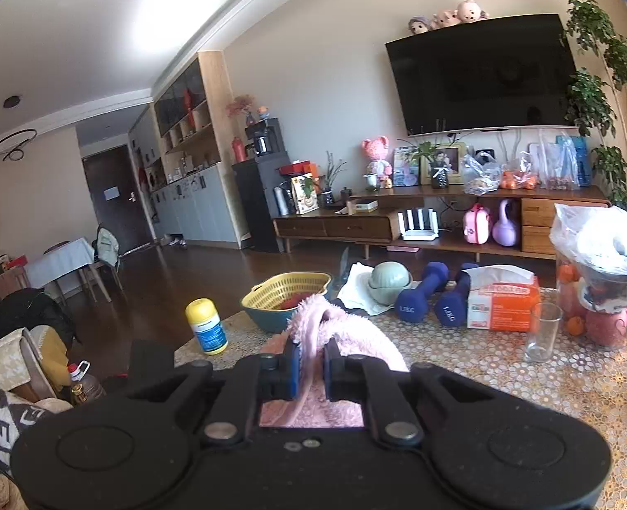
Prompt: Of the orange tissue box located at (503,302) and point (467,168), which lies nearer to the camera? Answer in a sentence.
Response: Between point (467,168) and the orange tissue box located at (503,302), the nearer to the camera turns out to be the orange tissue box located at (503,302).

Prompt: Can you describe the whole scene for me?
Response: This is a living room seen over a black gripper, with a patterned table in front holding a basket, a cloth, weights and other household items. Behind it, a long wooden cabinet with plants and ornaments stands below a wall-mounted television. To the left are a dining table, tall cabinets and a dark door.

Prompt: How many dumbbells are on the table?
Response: Two

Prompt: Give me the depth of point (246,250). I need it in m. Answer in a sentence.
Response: In camera coordinates, point (246,250) has a depth of 3.2 meters.

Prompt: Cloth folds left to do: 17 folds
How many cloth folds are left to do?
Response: There are 17 folds left to do.

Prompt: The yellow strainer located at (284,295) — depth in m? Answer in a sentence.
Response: In camera coordinates, the yellow strainer located at (284,295) has a depth of 0.7 meters.

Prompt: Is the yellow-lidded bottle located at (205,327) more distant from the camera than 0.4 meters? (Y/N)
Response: Y

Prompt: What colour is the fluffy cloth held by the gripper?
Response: Pink

